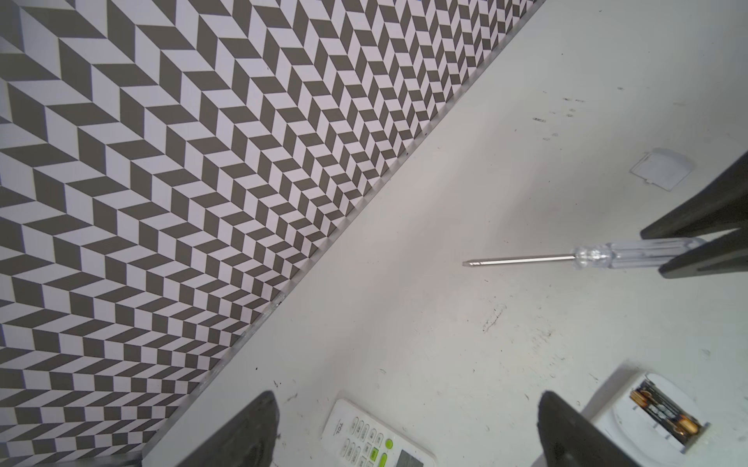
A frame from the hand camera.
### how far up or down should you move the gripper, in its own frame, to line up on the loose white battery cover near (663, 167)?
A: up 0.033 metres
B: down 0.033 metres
A

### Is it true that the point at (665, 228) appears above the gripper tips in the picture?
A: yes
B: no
A

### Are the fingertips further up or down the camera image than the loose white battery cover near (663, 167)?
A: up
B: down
B

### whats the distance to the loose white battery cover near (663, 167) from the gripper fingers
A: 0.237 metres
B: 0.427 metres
B

